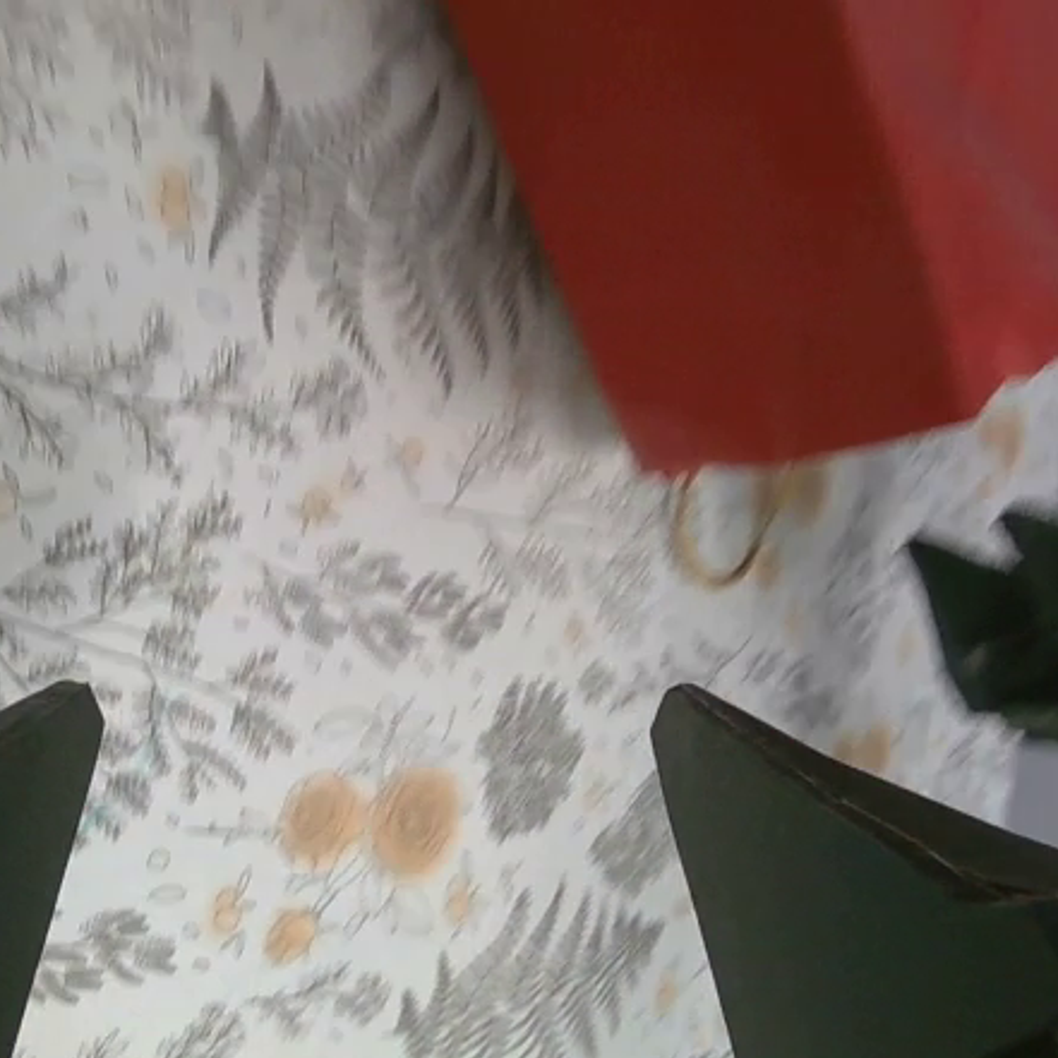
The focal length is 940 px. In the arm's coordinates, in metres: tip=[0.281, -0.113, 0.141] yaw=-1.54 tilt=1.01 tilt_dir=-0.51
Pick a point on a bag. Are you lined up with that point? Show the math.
Bag: pixel (831, 217)
Going straight down, the gripper lands at: (74, 636)
Error right in the picture ≈ 0.118 m
Error up in the picture ≈ 0.098 m
Picture right, in the arm's axes = (cos(yaw), sin(yaw)) = (cos(-1.54), sin(-1.54)) = (0.031, -1.000)
Picture up, in the arm's axes = (-sin(yaw), cos(yaw)) = (1.000, 0.031)
Move = error right × picture right + error up × picture up = 0.118 × (0.031, -1.000) + 0.098 × (1.000, 0.031) = (0.102, -0.115) m
New position = tip + move = (0.281, -0.113) + (0.102, -0.115) = (0.383, -0.228) m
Distance to move = √(0.102² + (-0.115)²) = 0.154 m
Lined up (within 0.02 m)? 0.154 ≥ 0.02, so no
